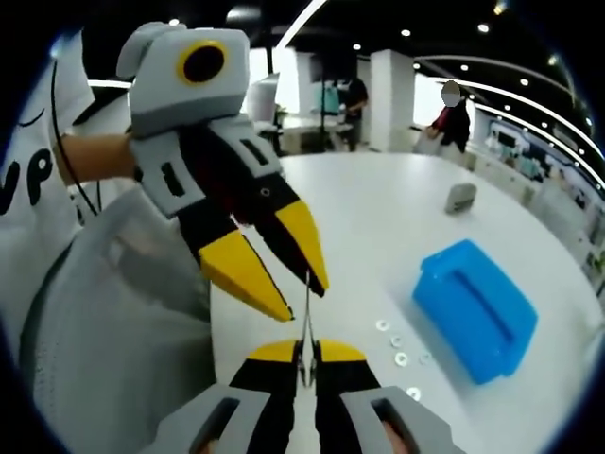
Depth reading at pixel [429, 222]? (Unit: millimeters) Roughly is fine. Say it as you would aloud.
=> Three hundred fifty-six millimetres.
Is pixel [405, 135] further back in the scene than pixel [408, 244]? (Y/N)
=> Y.
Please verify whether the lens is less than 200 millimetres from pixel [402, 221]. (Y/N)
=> N.
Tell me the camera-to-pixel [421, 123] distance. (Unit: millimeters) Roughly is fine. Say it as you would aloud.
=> Three thousand six hundred sixty-nine millimetres.
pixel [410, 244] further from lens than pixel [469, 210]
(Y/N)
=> N.
